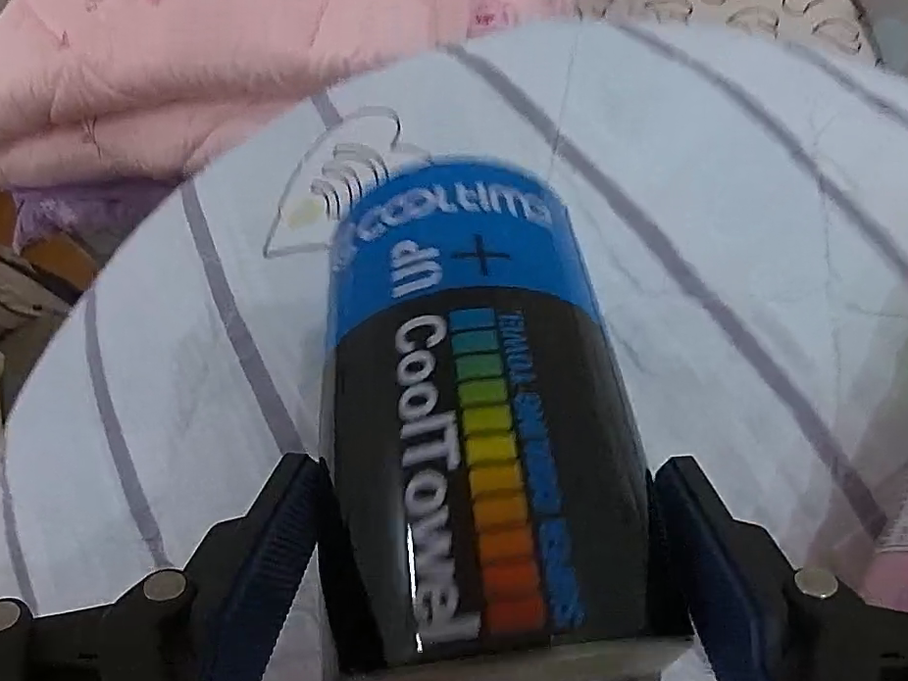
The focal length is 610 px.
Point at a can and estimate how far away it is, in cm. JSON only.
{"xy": [488, 550], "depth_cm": 8.3}
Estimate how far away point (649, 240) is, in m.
0.184
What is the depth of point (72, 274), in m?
1.050
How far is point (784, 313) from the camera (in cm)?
16.8
